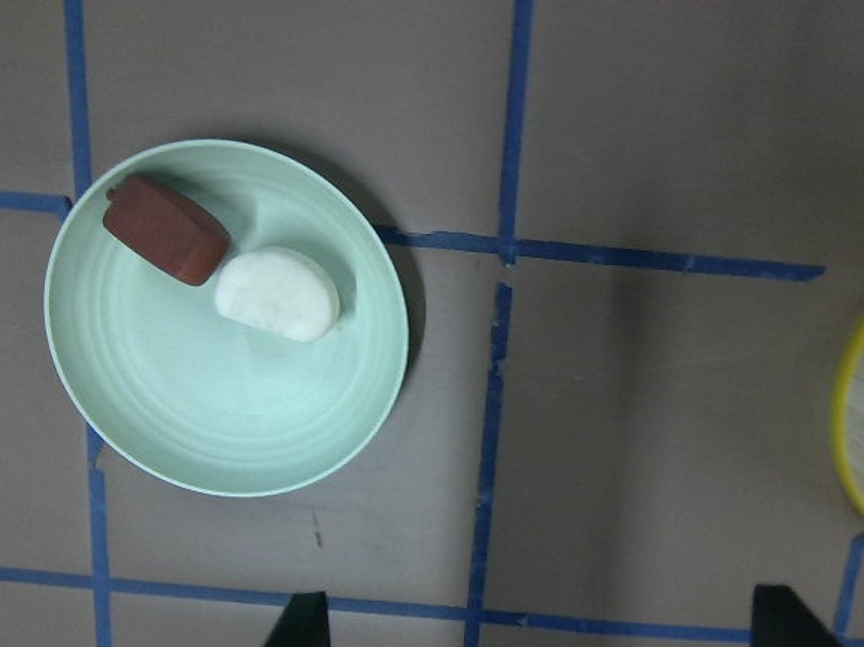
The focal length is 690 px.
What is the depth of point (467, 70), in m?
0.37
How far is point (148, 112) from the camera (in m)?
0.38
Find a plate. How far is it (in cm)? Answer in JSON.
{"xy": [220, 406], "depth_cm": 41.4}
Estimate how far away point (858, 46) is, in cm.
37.3
